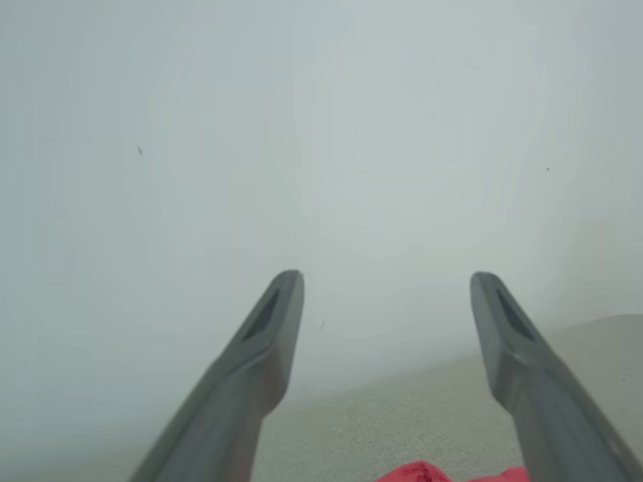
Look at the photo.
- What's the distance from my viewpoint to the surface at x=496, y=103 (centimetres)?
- 60.3 cm
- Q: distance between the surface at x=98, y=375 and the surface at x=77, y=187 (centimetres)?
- 21.3 cm
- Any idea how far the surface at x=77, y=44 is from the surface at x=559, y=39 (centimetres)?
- 63.7 cm
